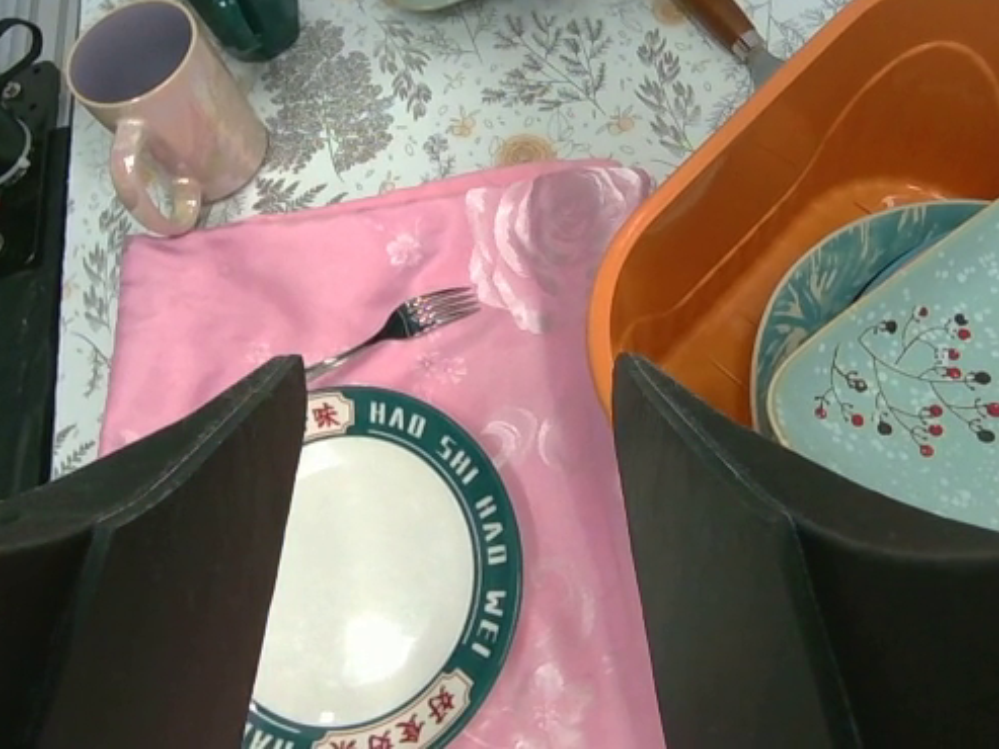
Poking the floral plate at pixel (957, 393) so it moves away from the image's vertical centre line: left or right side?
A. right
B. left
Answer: B
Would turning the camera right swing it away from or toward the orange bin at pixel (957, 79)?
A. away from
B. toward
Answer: B
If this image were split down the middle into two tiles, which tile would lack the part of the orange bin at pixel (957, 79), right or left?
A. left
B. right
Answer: A
